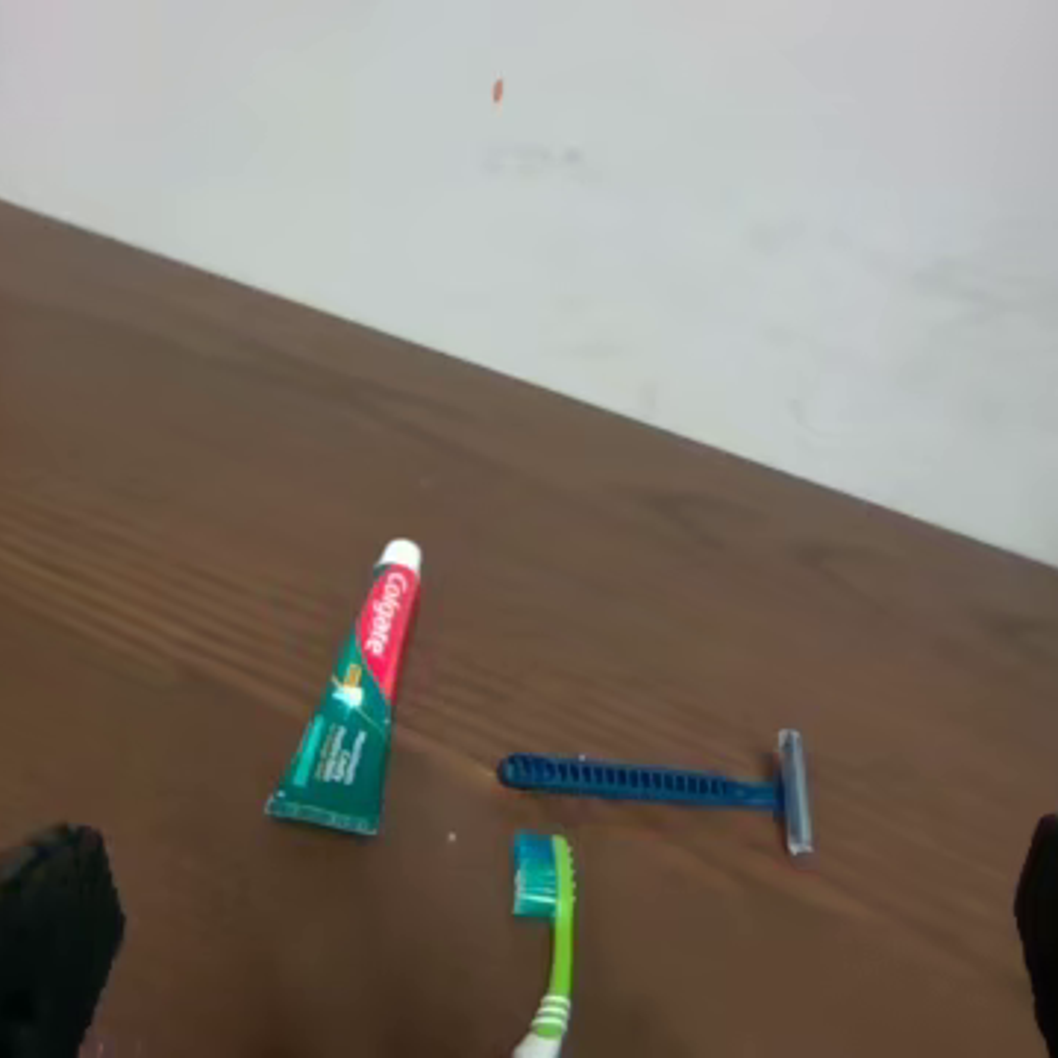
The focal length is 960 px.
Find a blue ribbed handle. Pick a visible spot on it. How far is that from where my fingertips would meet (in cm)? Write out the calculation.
Where the fingertips would meet: pixel (535, 870), depth ≈ 9.5 cm
Blue ribbed handle: pixel (580, 777), depth ≈ 33.6 cm
Ahead = object depth − fingertip depth = 33.6 − 9.5 = 24.1 cm
Right of the fingertips ≈ 1.3 cm
Down from the fingertips ≈ 5.3 cm
Total distance = √(ahead² + right² + down²) = √(24.1² + 1.3² + 5.3²) = 24.7 cm
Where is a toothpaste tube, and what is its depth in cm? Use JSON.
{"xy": [324, 794], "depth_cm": 29.6}
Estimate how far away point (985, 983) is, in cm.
31.2
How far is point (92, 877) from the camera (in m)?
0.09
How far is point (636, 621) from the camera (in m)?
0.43
